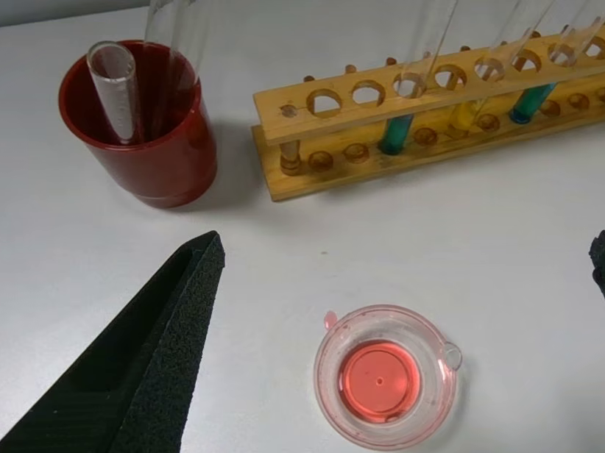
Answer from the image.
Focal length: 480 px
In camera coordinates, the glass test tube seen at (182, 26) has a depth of 25.6cm.
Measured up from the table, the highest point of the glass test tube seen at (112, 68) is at 17.3cm.
